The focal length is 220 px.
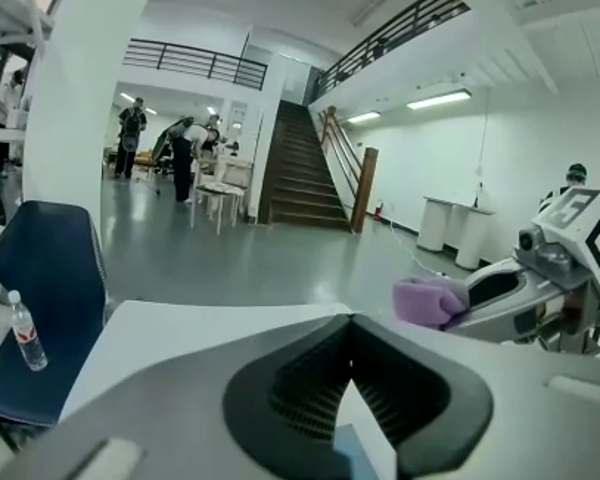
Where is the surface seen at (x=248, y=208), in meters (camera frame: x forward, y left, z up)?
(2.821, 0.655, 0.387)

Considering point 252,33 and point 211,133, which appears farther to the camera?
point 252,33

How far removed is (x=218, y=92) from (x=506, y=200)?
21.038 ft

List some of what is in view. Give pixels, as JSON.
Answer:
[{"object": "notebook", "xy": [367, 474]}]

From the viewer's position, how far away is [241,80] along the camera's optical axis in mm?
4968

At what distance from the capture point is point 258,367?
65 millimetres

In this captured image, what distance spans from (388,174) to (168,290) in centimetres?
378.7

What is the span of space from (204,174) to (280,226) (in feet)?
4.111

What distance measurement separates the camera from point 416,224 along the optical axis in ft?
10.807

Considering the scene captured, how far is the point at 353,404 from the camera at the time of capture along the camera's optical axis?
1.150 ft

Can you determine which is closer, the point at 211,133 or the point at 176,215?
the point at 176,215

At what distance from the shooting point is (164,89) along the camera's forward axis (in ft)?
14.723

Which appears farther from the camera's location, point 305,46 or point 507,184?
point 305,46

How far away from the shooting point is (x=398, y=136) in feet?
11.593

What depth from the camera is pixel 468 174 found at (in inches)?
95.30

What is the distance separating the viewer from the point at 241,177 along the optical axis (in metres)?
2.869

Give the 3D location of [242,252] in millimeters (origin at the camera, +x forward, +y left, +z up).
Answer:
(2022, 510, -115)

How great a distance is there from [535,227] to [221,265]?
183.9 centimetres
